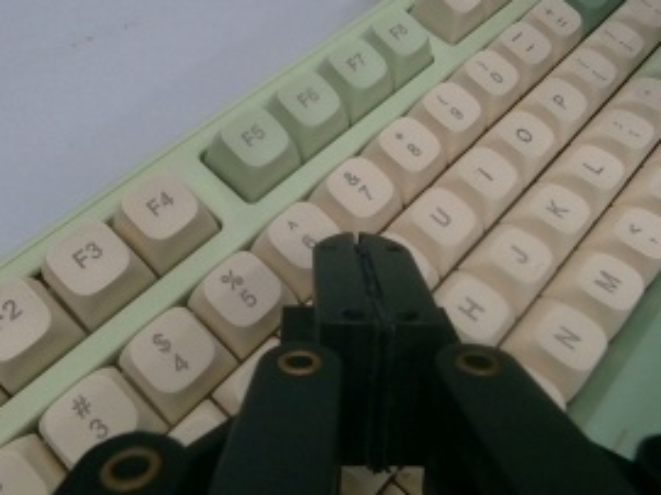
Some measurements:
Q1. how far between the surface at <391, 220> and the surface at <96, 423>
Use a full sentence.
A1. distance from the surface at <391, 220> to the surface at <96, 423> is roughly 7.9cm

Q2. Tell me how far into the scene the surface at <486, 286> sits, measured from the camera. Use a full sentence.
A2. The range from the camera to the surface at <486, 286> is 12.1cm.

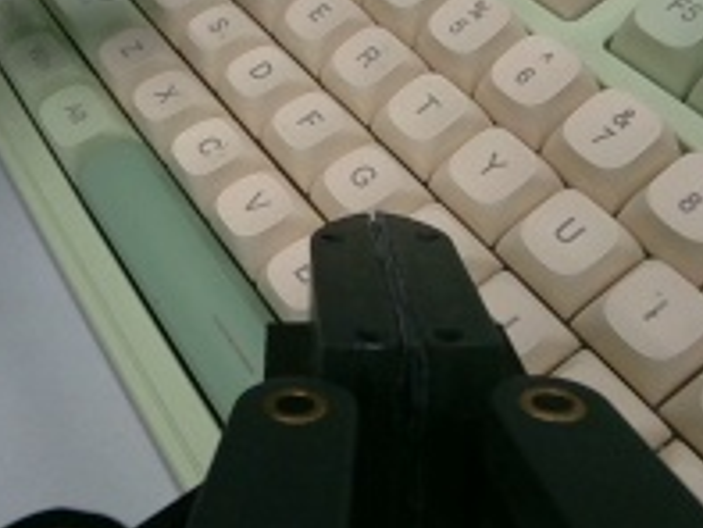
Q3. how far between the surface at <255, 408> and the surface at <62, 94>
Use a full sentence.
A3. distance from the surface at <255, 408> to the surface at <62, 94> is roughly 13.0cm

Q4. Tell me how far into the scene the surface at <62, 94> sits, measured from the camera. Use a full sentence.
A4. The range from the camera to the surface at <62, 94> is 17.4cm.

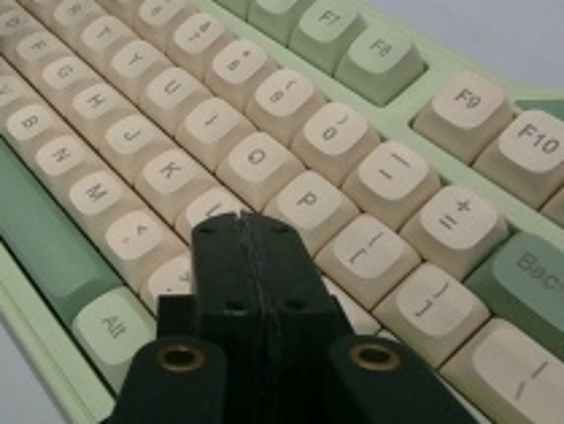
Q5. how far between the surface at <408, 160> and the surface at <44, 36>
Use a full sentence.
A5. distance from the surface at <408, 160> to the surface at <44, 36> is roughly 12.9cm

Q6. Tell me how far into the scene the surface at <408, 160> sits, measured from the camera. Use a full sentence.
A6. The range from the camera to the surface at <408, 160> is 14.9cm.

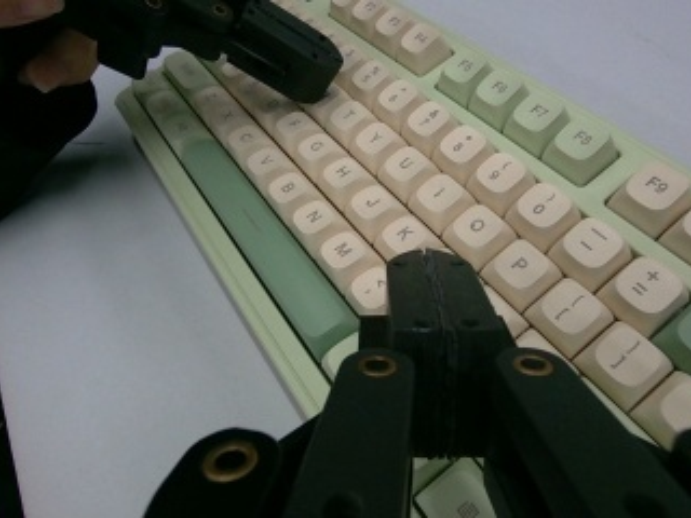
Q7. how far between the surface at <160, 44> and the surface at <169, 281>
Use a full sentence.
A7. distance from the surface at <160, 44> to the surface at <169, 281> is roughly 9.3cm

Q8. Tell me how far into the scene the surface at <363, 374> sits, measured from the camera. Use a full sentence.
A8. The range from the camera to the surface at <363, 374> is 6.7cm.

